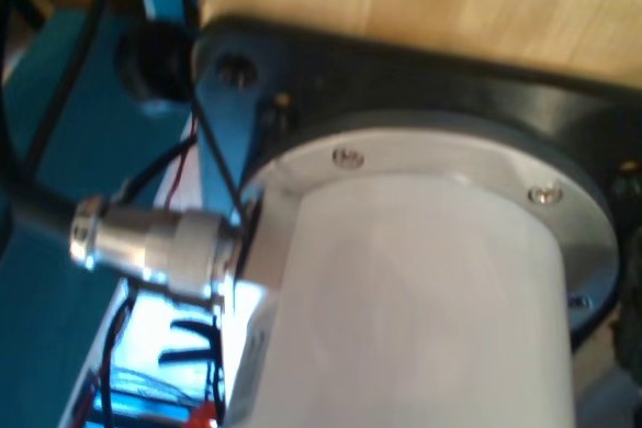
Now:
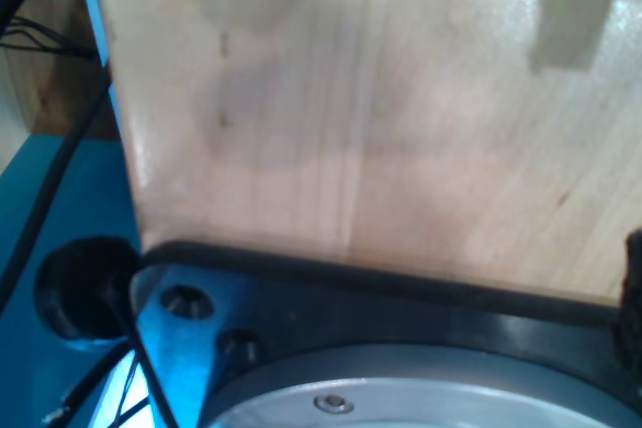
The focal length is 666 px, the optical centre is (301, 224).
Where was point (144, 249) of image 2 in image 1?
[203, 21]
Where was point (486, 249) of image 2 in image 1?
[476, 20]
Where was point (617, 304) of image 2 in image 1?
[577, 71]
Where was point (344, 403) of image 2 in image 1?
[356, 157]
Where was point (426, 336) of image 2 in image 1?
[424, 98]
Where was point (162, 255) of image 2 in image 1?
[218, 24]
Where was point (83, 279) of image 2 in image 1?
[153, 49]
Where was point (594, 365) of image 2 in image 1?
[555, 124]
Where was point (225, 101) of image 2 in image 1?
out of view
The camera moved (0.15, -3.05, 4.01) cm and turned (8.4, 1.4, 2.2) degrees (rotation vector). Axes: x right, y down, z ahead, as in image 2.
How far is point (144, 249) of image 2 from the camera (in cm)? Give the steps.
Match in image 1: (203, 21)
Lens distortion: small
Corrected for the turn = (203, 21) rotated by (-8.4, -1.4, -2.2) degrees = (184, 127)
Disparity in y = 127 - 249 = -122 px
Pixels from centre = 127 - 224 = -97 px
Depth = (focal length × move down - pixels from centre × move ahead) / disparity = (666 × (-3.05) - (-97) × 4.01) / (-122) = (-2031.3 - (-388.97)) / (-122) = -1642.33 / (-122) = 13.5 cm
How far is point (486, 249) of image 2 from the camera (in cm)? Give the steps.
Match in image 1: (476, 20)
Lens distortion: small
Corrected for the turn = (476, 20) rotated by (-8.4, -1.4, -2.2) degrees = (447, 118)
Disparity in y = 118 - 249 = -131 px
Pixels from centre = 118 - 224 = -106 px
Depth = (focal length × move down - pixels from centre × move ahead) / disparity = (666 × (-3.05) - (-106) × 4.01) / (-131) = (-2031.3 - (-425.06)) / (-131) = -1606.24 / (-131) = 12.3 cm
